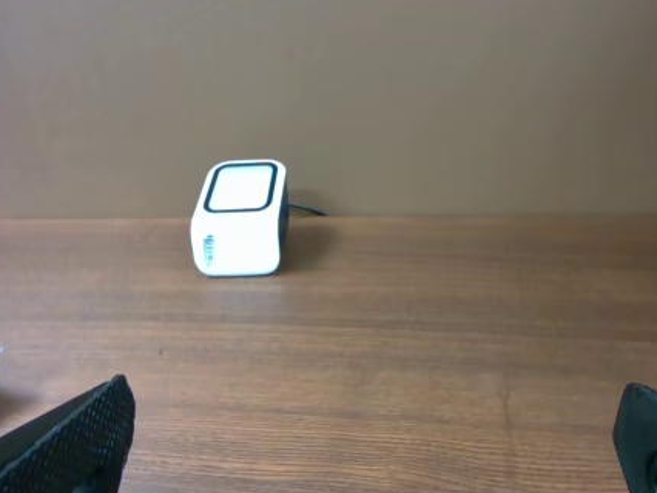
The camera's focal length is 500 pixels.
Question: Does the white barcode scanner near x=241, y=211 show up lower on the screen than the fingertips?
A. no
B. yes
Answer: A

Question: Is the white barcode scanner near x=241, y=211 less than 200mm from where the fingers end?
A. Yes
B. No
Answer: B

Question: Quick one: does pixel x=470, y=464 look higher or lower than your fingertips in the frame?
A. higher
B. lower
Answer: B

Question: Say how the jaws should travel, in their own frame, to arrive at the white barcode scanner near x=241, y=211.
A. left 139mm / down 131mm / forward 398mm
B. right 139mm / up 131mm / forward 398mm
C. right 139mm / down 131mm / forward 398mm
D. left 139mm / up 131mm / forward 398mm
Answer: A

